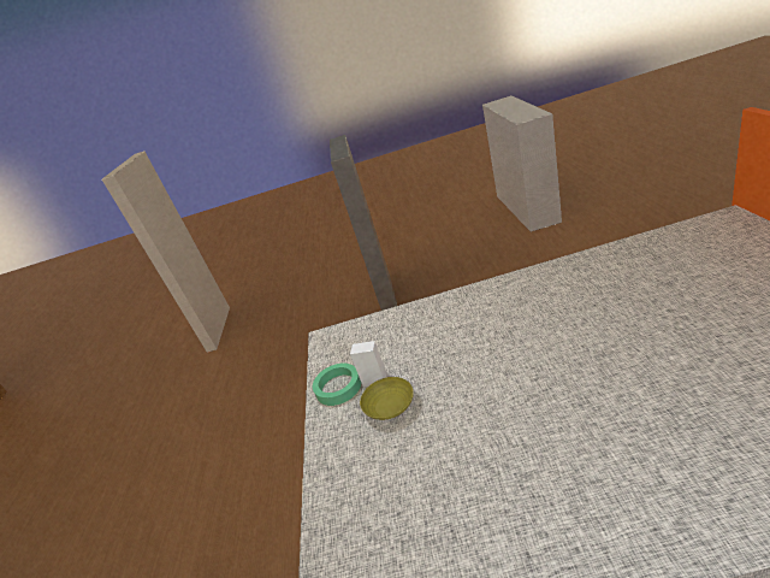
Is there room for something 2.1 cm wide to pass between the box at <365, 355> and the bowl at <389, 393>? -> no
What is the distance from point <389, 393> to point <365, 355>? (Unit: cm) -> 9.2 cm
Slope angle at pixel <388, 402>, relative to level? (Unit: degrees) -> 1°
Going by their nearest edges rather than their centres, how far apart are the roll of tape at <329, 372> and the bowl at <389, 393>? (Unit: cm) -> 3.8 cm
